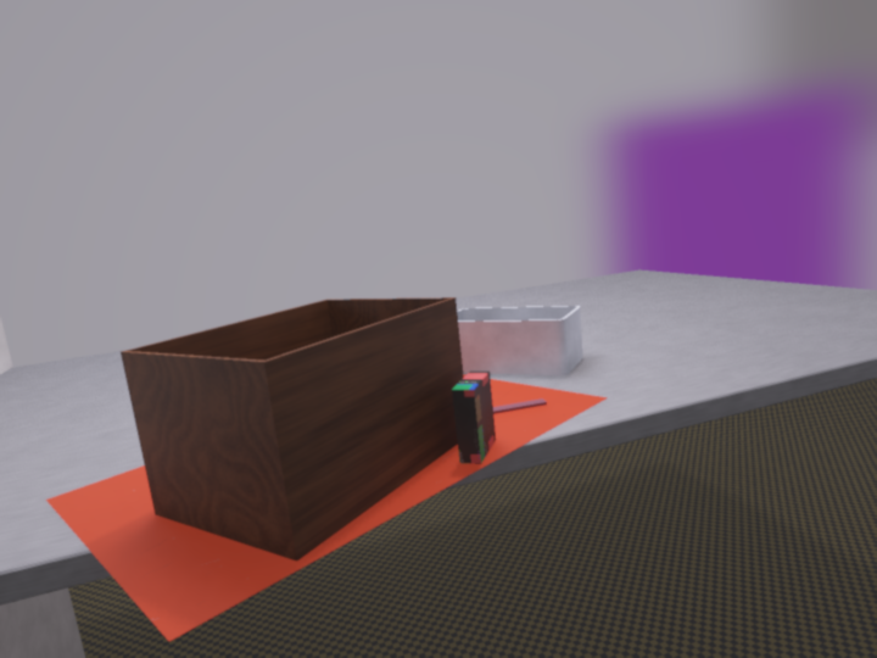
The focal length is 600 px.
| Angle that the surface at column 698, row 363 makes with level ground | 0 deg |
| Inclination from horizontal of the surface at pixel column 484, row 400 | 90 deg |
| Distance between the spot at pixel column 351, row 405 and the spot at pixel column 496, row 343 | 43 cm |
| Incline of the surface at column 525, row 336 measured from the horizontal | 90 deg |
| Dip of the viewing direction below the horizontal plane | 11 deg |
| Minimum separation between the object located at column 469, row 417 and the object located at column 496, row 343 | 25 cm |
